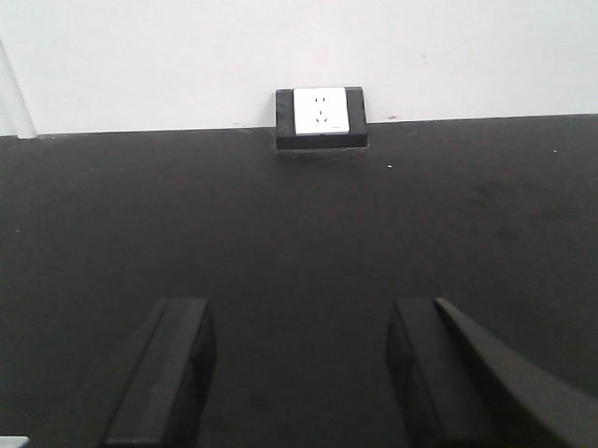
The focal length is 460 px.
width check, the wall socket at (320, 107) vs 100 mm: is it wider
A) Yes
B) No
B)
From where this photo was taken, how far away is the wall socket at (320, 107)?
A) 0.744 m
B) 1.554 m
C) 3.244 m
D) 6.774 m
A)
